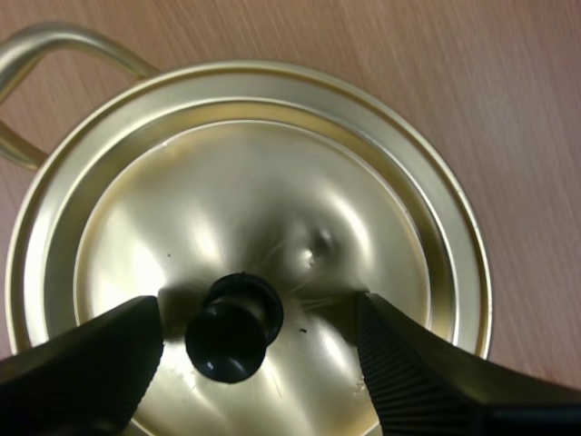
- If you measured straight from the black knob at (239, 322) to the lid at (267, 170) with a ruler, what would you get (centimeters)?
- approx. 5.2 centimetres
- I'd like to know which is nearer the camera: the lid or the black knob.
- the black knob
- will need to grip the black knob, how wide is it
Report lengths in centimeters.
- approx. 2.1 centimetres
